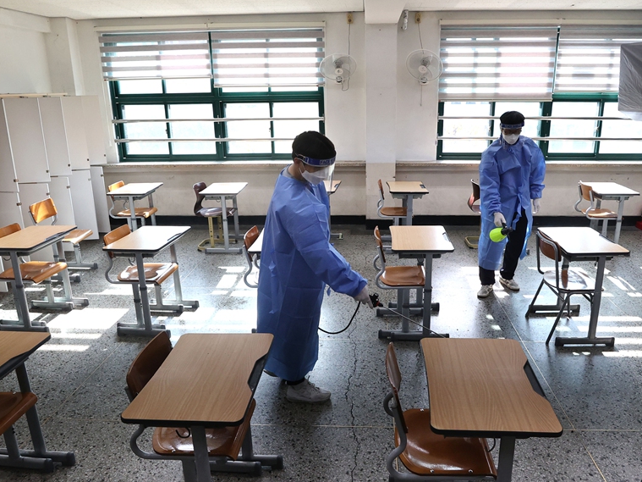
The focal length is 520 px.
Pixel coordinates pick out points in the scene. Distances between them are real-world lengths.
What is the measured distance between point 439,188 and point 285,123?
7.50 feet

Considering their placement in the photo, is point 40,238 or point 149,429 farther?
point 40,238

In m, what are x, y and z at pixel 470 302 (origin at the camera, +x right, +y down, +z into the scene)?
(1.32, 0.55, 4.49)

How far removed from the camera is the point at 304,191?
2.76 m

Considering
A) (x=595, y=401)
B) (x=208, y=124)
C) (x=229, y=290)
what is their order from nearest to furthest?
(x=595, y=401), (x=229, y=290), (x=208, y=124)

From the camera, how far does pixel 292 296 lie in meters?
2.85

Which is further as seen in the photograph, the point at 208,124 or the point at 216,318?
the point at 208,124

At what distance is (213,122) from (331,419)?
539cm

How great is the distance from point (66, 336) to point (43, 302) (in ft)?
2.37

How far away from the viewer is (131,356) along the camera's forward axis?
3755mm

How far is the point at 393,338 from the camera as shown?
3849mm

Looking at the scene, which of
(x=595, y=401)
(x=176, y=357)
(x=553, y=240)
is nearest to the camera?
(x=176, y=357)

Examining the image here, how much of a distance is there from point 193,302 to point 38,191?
239 centimetres

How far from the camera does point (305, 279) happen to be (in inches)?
111

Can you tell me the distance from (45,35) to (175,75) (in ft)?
5.38

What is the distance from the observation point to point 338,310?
4.42 m

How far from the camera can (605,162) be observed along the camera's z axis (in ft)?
22.1

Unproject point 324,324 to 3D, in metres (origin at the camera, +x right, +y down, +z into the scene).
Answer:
(0.03, 0.67, 4.19)

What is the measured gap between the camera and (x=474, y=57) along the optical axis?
6668 millimetres

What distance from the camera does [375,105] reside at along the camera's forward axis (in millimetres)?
6660

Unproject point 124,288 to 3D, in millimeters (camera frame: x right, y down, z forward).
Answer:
(-1853, 457, 5102)

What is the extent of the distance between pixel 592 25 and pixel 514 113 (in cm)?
344

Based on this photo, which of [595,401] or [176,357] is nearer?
[176,357]
